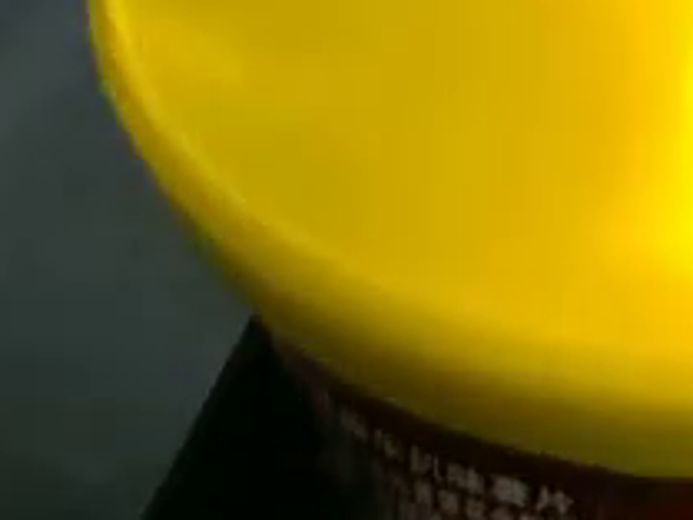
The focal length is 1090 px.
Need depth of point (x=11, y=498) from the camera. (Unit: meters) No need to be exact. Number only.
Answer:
0.29
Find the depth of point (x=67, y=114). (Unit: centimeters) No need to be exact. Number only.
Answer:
36
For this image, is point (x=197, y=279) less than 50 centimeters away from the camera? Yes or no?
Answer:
yes
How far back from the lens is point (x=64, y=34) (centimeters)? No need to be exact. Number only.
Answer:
38
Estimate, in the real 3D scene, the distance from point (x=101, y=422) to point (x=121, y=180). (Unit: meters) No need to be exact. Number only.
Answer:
0.08
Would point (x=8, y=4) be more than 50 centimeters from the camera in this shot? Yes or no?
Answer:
no
